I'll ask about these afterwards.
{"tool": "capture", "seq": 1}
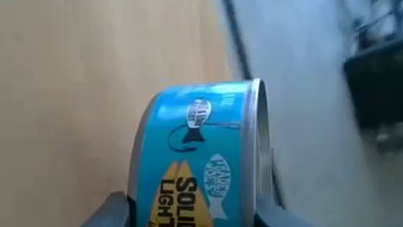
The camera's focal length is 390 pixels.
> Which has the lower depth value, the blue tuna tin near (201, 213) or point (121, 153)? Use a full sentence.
Between the blue tuna tin near (201, 213) and point (121, 153), the one more in the foreground is the blue tuna tin near (201, 213).
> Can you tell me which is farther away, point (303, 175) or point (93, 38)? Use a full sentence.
Comparing how far point (303, 175) and point (93, 38) are from the camera, the farther is point (303, 175).
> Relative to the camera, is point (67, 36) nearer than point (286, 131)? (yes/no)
yes
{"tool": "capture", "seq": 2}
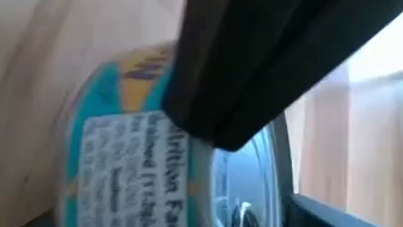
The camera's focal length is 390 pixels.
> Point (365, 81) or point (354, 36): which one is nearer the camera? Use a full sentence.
In the depth comparison of point (365, 81) and point (354, 36), the closer one is point (354, 36).
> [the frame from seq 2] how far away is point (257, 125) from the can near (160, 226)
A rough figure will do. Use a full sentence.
The real-world distance between the can near (160, 226) and point (257, 125) is approximately 1 inch.
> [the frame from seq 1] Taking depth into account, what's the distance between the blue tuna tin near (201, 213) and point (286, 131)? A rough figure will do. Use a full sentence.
The actual distance between the blue tuna tin near (201, 213) and point (286, 131) is close to 78 inches.
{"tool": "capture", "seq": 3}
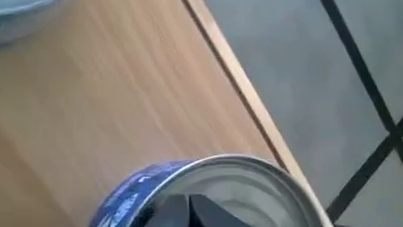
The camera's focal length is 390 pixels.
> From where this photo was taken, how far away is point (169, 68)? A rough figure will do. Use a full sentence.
Measured from the camera, point (169, 68) is 8 inches away.
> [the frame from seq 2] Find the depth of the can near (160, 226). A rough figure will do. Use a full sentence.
Relative to the camera, the can near (160, 226) sits at a depth of 3 inches.
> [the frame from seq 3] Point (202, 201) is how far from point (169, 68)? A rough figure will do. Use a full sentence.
A string stretched from point (169, 68) to point (202, 201) would measure 4 inches.
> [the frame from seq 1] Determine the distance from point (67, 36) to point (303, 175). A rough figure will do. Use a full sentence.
From point (67, 36) to point (303, 175) it is 78 inches.
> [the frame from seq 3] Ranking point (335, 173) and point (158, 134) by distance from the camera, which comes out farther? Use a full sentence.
Given point (335, 173) and point (158, 134), the farther one from the lens is point (335, 173).
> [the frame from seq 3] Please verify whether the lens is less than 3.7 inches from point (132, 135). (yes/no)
no
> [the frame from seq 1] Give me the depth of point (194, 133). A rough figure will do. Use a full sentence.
From the lens, point (194, 133) is about 4 inches away.
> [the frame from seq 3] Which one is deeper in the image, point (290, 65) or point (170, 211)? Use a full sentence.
Of point (170, 211) and point (290, 65), the one with the larger depth is point (290, 65).
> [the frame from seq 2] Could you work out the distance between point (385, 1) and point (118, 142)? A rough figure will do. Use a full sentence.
The distance separating point (385, 1) and point (118, 142) is roughly 2 inches.
